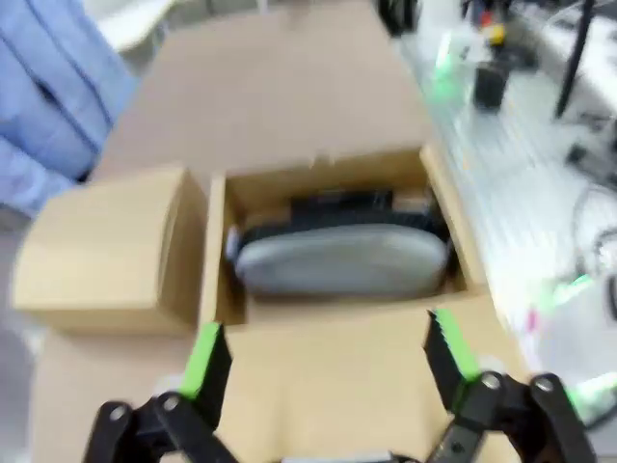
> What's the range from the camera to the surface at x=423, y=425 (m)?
It's roughly 0.191 m from the lens.
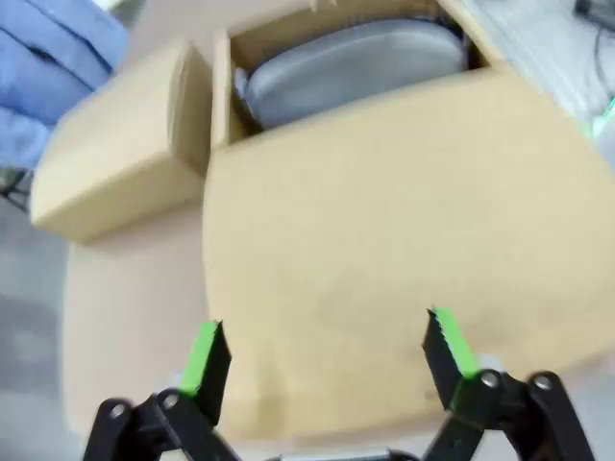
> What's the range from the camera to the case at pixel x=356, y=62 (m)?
It's roughly 0.265 m from the lens.
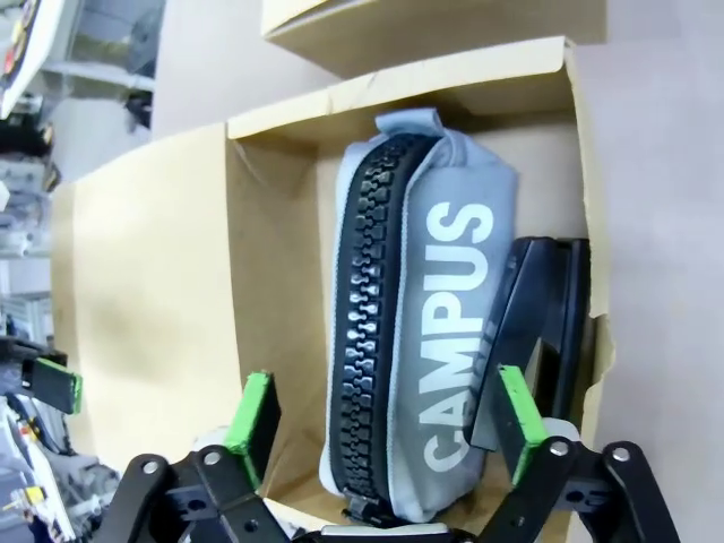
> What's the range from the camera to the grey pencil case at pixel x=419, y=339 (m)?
It's roughly 0.181 m from the lens.
